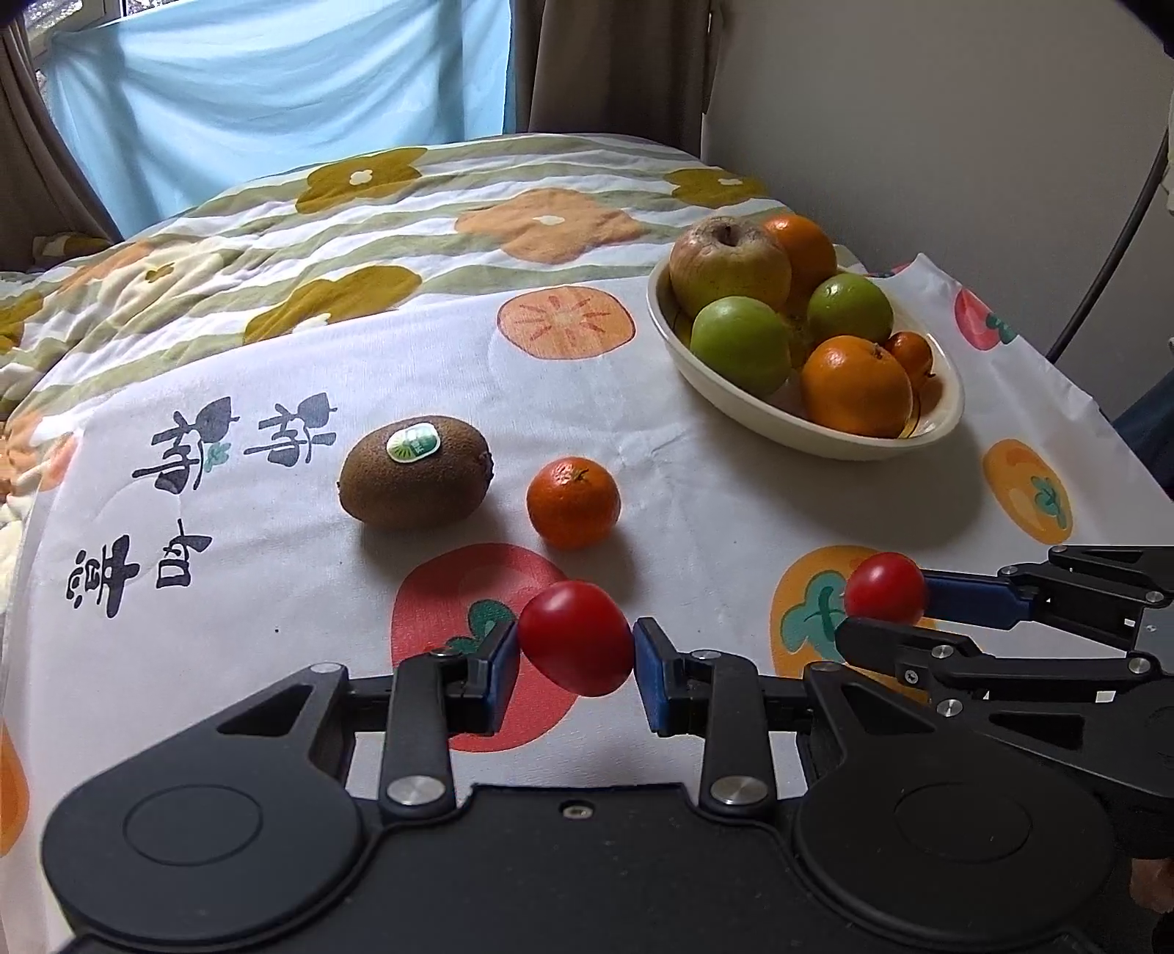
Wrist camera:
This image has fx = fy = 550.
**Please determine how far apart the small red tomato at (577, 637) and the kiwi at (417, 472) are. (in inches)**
3.9 inches

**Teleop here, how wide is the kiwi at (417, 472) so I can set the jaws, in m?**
0.045 metres

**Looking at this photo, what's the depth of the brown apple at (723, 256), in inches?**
10.5 inches

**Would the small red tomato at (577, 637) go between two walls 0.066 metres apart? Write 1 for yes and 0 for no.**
1

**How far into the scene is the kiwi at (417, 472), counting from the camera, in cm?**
20.2 centimetres

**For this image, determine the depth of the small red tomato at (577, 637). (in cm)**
14.0 centimetres

